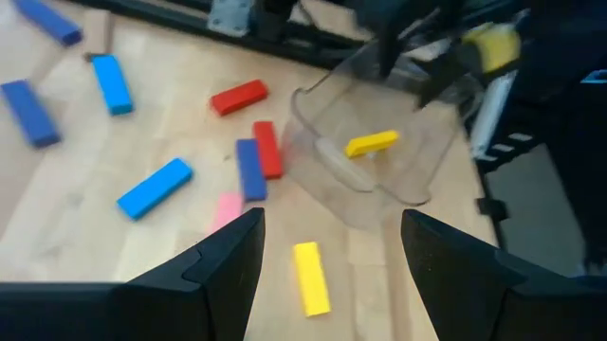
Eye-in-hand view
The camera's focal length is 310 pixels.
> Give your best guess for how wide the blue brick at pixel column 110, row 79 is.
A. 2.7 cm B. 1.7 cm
A
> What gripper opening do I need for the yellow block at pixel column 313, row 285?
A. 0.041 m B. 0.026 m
B
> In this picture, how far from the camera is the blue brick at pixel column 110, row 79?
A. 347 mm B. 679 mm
A
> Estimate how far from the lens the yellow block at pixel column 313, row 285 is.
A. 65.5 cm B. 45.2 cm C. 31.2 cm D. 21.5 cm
C
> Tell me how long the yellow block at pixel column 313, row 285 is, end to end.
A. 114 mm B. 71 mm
B
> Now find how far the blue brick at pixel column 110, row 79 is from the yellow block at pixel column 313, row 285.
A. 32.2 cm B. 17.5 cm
A
